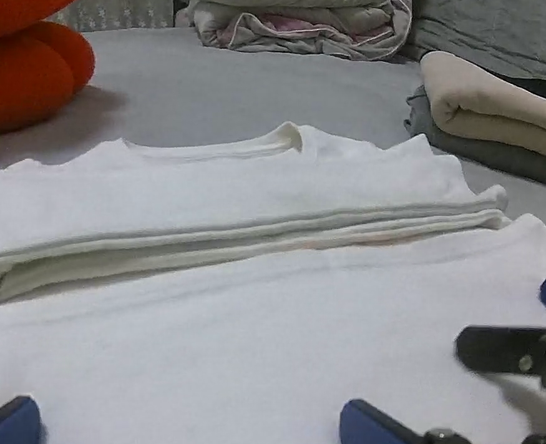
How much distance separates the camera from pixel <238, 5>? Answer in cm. 93.9 cm.
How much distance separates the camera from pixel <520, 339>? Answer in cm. 15.8 cm.
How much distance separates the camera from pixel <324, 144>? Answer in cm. 38.5 cm.
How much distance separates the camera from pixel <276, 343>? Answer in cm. 18.0 cm.
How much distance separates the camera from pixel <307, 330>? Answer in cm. 18.8 cm.
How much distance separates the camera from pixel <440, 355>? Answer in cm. 18.6 cm.
